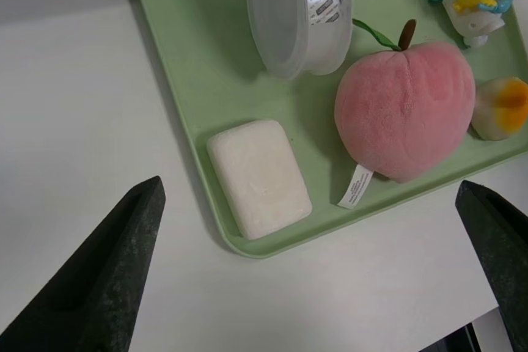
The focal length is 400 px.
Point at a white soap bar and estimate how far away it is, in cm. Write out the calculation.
Position in the image: (256, 166)
Edges: (240, 126), (281, 228)
Size in the image = sqrt((281 - 240)^2 + (228 - 126)^2) = 110 px
Physical size ≈ 8.5 cm
Distance from the camera = focal length * physical size / size in the image = 400 * 8.5 / 110 = 30.9 cm
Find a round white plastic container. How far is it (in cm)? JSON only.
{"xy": [299, 9], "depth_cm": 25.3}
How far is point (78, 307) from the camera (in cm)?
7.4
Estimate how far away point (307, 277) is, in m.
0.343
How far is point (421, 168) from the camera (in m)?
0.326
